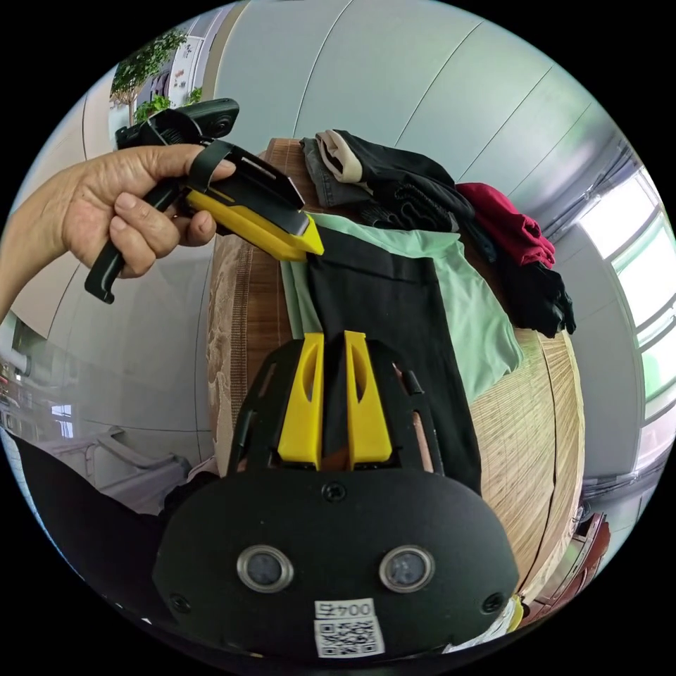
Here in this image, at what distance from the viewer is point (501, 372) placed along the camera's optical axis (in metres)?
0.365

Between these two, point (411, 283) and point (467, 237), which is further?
point (467, 237)

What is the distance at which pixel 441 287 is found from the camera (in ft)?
1.265

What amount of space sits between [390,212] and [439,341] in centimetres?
29.0

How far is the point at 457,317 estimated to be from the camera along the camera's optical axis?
372 mm

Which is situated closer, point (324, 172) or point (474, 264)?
point (324, 172)

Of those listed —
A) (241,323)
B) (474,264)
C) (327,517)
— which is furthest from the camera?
(474,264)

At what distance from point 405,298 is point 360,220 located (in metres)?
0.230

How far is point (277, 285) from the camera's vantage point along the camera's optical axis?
281mm

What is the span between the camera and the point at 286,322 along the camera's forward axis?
0.879 feet

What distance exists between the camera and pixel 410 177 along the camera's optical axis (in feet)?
1.000

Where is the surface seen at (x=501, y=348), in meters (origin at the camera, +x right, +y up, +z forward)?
(0.414, -0.012, 0.397)

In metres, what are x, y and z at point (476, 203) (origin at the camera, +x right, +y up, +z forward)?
(0.510, 0.514, 0.504)

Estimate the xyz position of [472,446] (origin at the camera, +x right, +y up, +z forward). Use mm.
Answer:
(228, -173, 258)

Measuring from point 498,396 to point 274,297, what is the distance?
531 mm

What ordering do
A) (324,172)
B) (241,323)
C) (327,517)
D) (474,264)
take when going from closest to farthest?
(327,517), (241,323), (324,172), (474,264)

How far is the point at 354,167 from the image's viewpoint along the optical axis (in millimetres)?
279

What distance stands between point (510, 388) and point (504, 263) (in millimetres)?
479

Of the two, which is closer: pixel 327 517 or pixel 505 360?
pixel 327 517

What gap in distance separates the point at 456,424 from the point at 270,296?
358 millimetres

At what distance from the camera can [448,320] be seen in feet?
1.170

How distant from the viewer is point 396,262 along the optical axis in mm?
322

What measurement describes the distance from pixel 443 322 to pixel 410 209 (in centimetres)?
24.4
